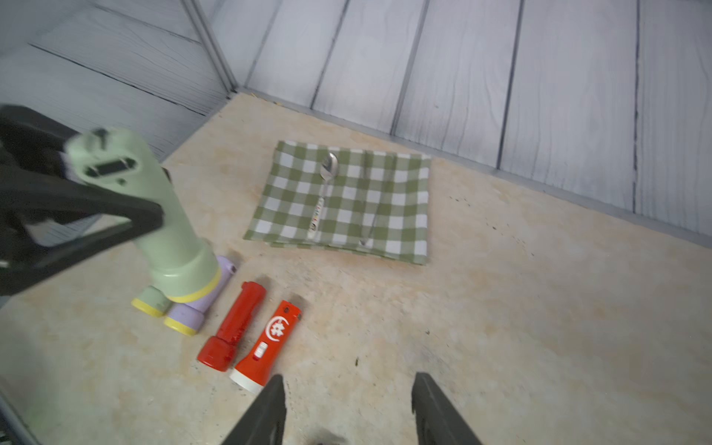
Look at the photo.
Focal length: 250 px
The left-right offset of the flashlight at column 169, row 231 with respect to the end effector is 4.8 inches to the left.
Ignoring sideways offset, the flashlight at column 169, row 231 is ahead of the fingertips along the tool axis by 3.3 inches.
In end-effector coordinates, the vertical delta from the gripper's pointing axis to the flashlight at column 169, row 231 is 0.7 inches up.
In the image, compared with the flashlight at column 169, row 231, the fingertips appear lower.
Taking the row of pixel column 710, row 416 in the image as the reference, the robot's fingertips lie above it.
